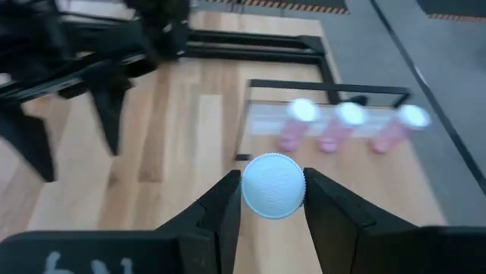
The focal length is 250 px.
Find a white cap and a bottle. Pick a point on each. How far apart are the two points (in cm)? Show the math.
White cap: pixel (272, 178), depth: about 9.9 cm
Bottle: pixel (411, 120), depth: about 23.3 cm
Gap across the image: about 15.1 cm
Depth gap = 23.3 - 9.9 = 13.4 cm
Straight-line distance = sqrt(gap across the image^2 + depth gap^2) = sqrt(15.1^2 + 13.4^2) = 20.2 cm
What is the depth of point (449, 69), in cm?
204.0
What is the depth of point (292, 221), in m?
0.230
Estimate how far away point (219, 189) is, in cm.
8.3
